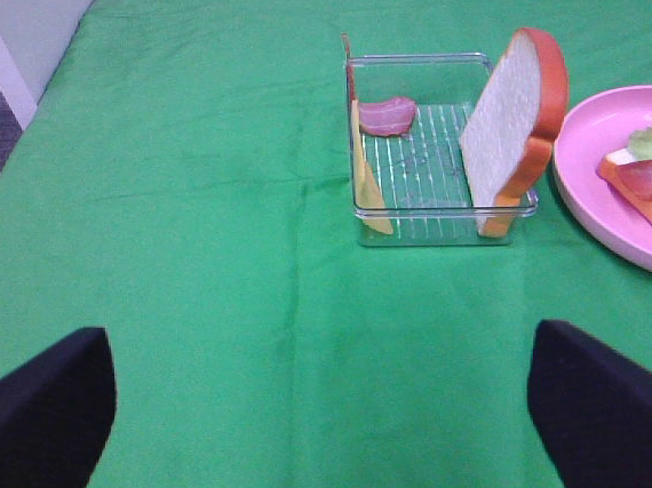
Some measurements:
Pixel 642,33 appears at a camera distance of 61.8 centimeters.
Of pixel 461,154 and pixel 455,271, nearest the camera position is pixel 455,271.
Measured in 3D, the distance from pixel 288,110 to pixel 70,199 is 21.4 centimeters.
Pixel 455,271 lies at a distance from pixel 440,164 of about 11.5 centimeters.
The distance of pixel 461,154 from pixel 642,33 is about 29.3 centimeters.
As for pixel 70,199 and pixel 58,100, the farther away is pixel 58,100.
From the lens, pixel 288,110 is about 54.6 centimeters away.
